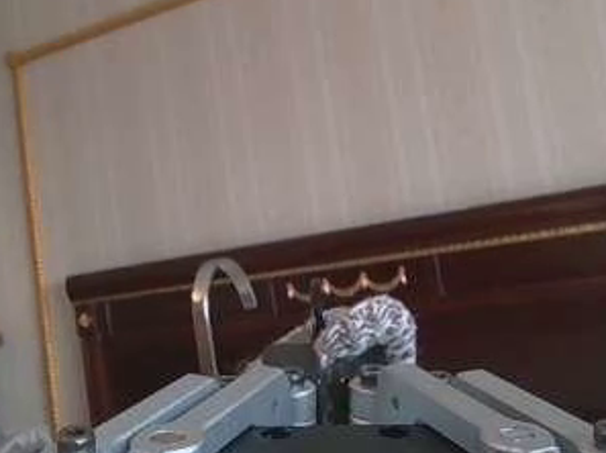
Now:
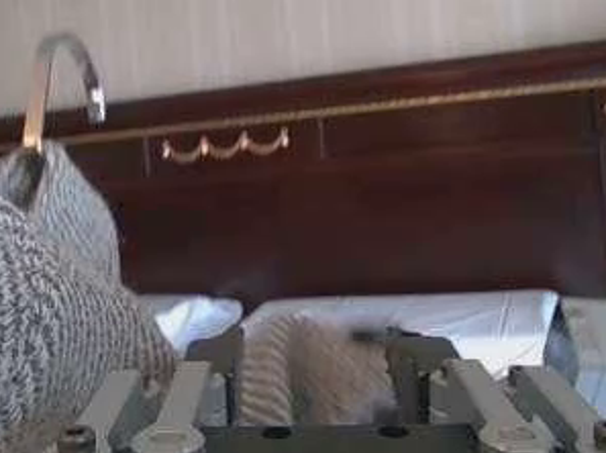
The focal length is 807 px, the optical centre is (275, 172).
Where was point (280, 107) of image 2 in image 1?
[396, 246]
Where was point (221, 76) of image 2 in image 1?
[339, 218]
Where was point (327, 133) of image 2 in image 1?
[444, 270]
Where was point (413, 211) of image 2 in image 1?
[535, 345]
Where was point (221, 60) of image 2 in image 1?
[338, 203]
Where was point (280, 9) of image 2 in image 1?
[391, 152]
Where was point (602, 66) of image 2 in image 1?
out of view
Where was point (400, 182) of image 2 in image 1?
[520, 317]
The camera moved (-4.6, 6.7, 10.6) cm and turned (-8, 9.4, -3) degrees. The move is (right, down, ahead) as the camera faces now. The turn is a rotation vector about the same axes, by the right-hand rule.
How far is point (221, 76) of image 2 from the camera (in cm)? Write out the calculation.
Match in image 1: (339, 218)
Lens distortion: small
Corrected for the turn = (339, 218) rotated by (8, -9.4, 3) degrees = (207, 105)
Parallax in y = 105 - 76 = 29 px
Pixels from centre = 105 - 172 = -67 px
Depth = (focal length · move down - pixels from centre · move ahead) / parallax = (807 · 6.7 - (-67) · 10.6) / 29 = (5406.9 - (-710.2)) / 29 = 6117.1 / 29 = 210.9 cm
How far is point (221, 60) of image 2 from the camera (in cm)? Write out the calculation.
Match in image 1: (338, 203)
Lens distortion: small
Corrected for the turn = (338, 203) rotated by (8, -9.4, 3) degrees = (206, 90)
Parallax in y = 90 - 60 = 30 px
Pixels from centre = 90 - 172 = -82 px
Depth = (focal length · move down - pixels from centre · move ahead) / parallax = (807 · 6.7 - (-82) · 10.6) / 30 = (5406.9 - (-869.2)) / 30 = 6276.1 / 30 = 209.2 cm
